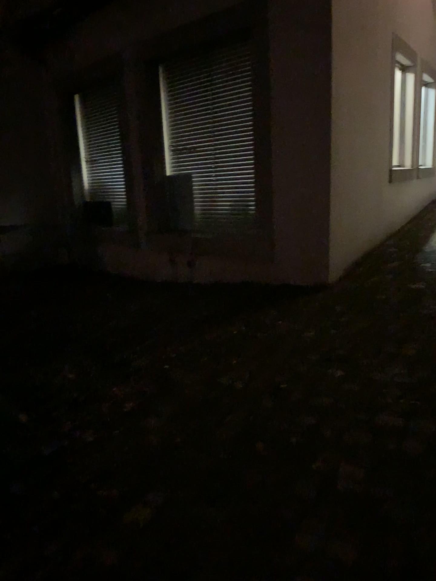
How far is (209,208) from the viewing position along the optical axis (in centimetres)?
493

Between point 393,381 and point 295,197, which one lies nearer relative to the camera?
point 393,381

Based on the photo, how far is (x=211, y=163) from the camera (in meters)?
4.78

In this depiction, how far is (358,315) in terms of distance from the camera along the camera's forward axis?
3.14m

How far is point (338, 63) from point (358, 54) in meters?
0.49

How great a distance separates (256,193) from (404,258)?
1440 millimetres

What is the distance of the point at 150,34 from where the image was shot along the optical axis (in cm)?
460

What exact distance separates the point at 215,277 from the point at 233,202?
74 centimetres

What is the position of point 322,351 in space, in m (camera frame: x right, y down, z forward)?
(0.60, 0.38, 2.73)

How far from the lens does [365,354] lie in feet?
8.64

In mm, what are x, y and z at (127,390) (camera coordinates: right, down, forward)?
(-486, 575, 2600)

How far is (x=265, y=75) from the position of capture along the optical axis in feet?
12.4

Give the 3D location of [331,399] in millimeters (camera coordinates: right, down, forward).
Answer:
(531, 535, 2229)

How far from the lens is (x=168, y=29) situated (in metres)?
4.39

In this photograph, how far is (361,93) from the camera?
164 inches

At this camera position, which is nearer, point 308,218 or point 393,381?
point 393,381

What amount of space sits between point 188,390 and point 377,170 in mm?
3229

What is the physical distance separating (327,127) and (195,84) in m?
1.71

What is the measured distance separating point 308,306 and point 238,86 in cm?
216

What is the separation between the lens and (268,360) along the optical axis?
8.93 feet
